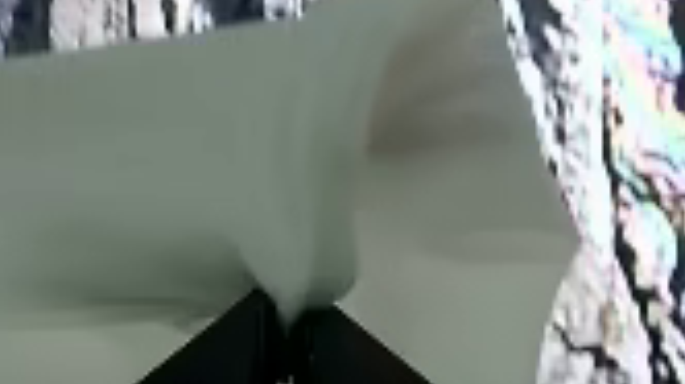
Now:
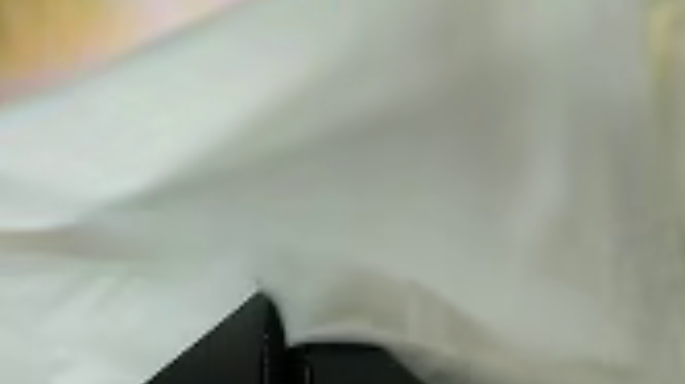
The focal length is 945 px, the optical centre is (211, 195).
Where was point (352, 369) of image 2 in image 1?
on the gripper
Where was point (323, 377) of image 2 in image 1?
on the gripper
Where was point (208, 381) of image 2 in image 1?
on the gripper
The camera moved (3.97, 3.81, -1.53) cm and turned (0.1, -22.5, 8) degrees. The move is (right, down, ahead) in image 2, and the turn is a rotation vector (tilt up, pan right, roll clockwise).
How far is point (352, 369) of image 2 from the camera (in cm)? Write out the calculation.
Match in image 1: it moves with the camera, so can't triangulate
Depth by eye ~ 13.8 cm
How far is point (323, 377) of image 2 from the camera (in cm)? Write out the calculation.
Match in image 1: it moves with the camera, so can't triangulate
Depth by eye ~ 14.2 cm
